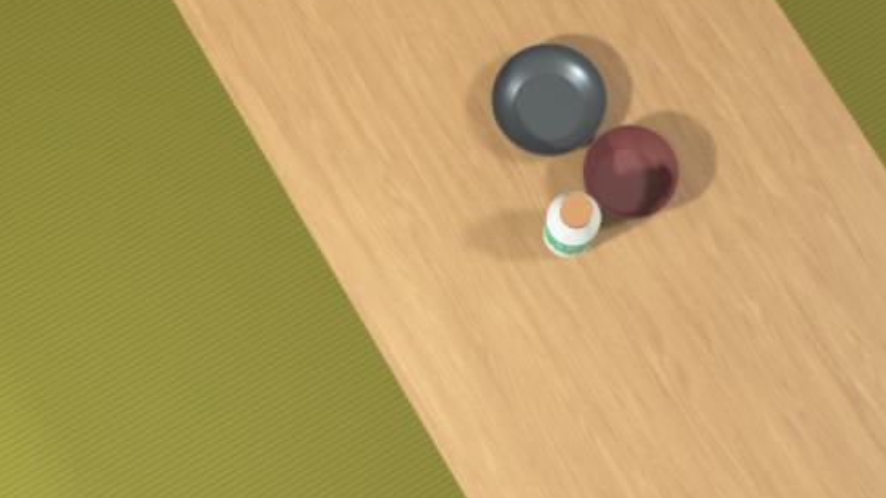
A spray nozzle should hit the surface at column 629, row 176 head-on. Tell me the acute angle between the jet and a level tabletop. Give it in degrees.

90 degrees

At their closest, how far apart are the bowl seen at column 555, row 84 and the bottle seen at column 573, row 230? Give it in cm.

5 cm

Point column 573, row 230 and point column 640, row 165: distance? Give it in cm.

14 cm

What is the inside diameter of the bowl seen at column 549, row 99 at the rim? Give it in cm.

11 cm

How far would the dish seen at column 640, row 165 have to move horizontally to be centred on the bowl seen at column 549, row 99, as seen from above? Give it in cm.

11 cm

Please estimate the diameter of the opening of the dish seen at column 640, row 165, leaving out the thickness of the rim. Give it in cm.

9 cm

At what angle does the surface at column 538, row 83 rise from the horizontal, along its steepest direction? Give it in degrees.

2 degrees

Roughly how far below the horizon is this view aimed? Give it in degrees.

79 degrees

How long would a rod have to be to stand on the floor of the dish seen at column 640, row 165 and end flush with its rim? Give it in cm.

4 cm

